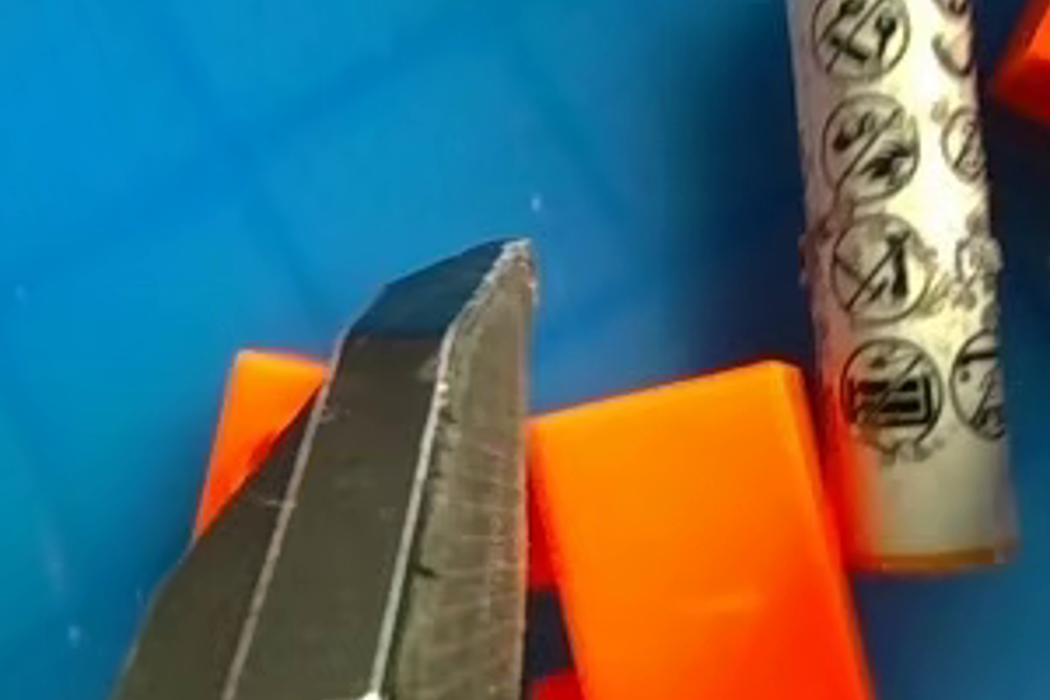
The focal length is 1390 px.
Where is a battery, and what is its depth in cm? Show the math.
Pixel: (904, 239)
Edges: (802, 251), (990, 231)
Span in pixels = √((990 − 802)² + (251 − 231)²) = 189 px
Physical span ≈ 1.4 cm
Distance from the camera = focal length × physical span ÷ span in pixels = 1390 × 1.4 ÷ 189 = 10.3 cm
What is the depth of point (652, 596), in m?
0.095
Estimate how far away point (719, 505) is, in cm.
9.6
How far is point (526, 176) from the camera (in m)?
0.113
